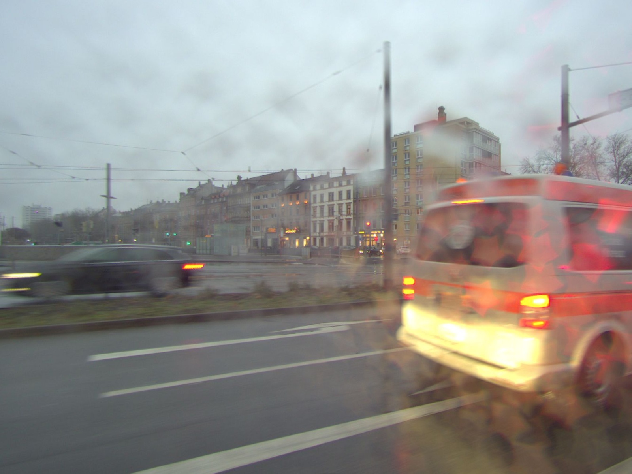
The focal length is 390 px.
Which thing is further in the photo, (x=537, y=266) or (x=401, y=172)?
(x=401, y=172)

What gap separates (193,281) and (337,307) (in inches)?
204

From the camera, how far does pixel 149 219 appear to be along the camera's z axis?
54.0 meters

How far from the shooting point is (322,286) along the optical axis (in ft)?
37.9

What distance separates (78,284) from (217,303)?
4242 millimetres

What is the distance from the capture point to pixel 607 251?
3.34 meters

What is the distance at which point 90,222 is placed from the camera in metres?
31.5

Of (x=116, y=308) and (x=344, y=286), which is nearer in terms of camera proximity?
(x=116, y=308)

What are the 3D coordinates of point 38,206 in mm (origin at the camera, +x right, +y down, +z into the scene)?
(-19037, -2012, 27536)

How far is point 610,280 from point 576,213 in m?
0.63

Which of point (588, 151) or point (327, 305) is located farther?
point (588, 151)

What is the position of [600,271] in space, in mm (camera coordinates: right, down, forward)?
(2519, 289, 3336)

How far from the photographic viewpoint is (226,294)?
1027 centimetres

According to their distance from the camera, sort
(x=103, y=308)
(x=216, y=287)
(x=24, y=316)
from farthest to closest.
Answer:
1. (x=216, y=287)
2. (x=103, y=308)
3. (x=24, y=316)

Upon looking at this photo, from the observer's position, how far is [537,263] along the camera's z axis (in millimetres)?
3117

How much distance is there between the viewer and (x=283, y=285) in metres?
11.8

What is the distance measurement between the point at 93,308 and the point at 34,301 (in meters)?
2.12

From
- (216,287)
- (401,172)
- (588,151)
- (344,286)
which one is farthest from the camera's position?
(401,172)

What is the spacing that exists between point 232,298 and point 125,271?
337cm

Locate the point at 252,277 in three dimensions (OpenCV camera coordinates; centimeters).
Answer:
(-153, 96, 953)

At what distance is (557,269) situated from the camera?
10.3 feet

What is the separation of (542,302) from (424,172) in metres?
73.8

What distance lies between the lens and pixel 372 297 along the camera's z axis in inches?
359
